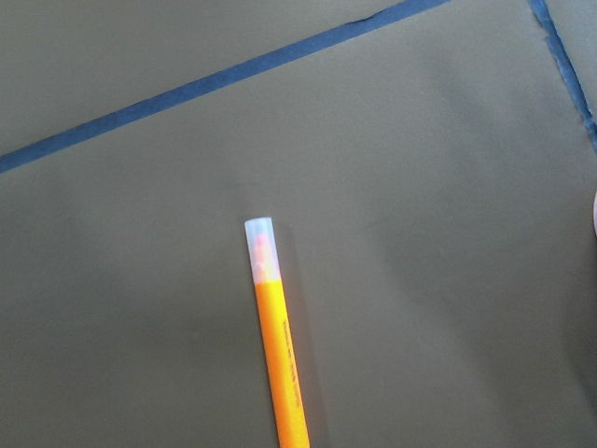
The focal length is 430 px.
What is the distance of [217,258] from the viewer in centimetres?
25.6

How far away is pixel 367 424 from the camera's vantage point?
245mm

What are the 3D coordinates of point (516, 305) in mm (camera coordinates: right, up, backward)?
(124, -45, -248)

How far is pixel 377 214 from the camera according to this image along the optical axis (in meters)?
0.255

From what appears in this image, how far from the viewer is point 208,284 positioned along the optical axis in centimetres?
25.5

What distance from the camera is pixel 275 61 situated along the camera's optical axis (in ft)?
0.866

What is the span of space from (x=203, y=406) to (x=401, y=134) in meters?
0.196

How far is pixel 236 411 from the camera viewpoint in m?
0.248

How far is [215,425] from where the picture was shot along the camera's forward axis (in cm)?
24.8

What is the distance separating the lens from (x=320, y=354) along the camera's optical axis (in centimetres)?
24.9

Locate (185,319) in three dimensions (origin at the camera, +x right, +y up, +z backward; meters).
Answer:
(-0.067, -0.054, -0.254)

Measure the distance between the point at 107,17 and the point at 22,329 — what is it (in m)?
0.198

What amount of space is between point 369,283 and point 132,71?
193 millimetres

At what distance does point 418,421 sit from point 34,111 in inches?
11.58

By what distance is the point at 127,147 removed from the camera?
26.3 centimetres

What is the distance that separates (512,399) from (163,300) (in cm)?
20.7

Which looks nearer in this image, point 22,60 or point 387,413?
point 387,413

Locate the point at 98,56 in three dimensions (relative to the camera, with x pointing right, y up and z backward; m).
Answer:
(-0.124, 0.105, -0.268)

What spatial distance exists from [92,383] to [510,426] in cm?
24.0
